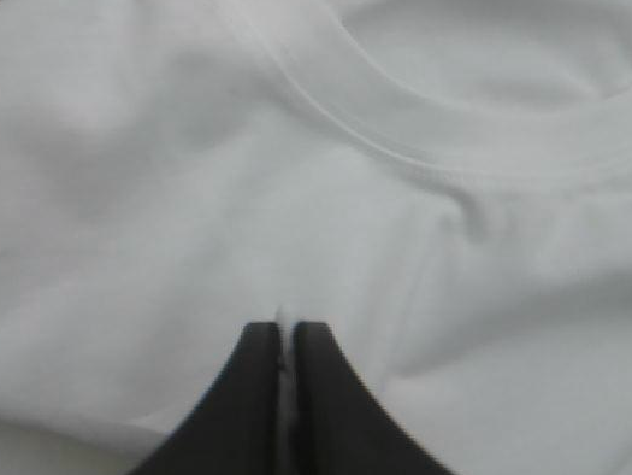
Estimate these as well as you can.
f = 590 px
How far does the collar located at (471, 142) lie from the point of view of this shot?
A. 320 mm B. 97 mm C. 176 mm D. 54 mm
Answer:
C
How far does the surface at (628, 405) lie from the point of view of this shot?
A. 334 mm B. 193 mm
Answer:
B
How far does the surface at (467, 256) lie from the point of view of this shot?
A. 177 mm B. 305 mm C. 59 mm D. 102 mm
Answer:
A
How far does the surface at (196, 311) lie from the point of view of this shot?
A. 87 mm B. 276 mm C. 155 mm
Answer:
C
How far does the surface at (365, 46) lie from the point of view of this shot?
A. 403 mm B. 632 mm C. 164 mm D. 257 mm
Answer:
C
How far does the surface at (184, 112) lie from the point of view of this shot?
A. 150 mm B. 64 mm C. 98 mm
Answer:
A
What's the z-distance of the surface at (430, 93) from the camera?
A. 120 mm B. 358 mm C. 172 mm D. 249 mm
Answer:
C
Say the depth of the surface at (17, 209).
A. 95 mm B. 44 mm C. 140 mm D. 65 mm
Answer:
C
